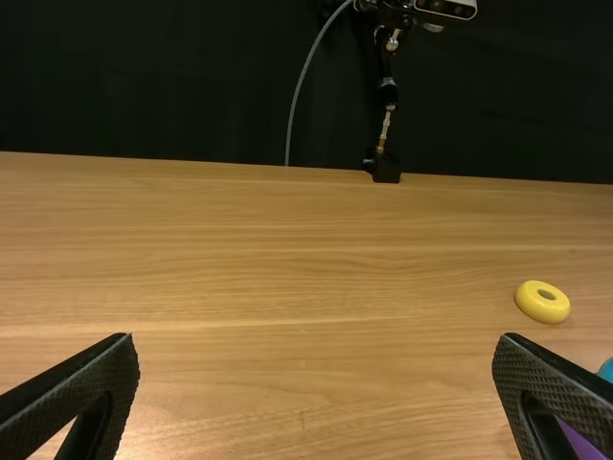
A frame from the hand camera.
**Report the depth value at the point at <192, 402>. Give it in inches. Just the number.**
9.6

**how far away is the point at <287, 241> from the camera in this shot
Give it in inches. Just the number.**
16.8

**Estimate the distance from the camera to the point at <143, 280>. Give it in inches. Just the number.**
13.4

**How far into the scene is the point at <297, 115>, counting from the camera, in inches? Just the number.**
25.2

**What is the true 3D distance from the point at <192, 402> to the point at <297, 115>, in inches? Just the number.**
19.9

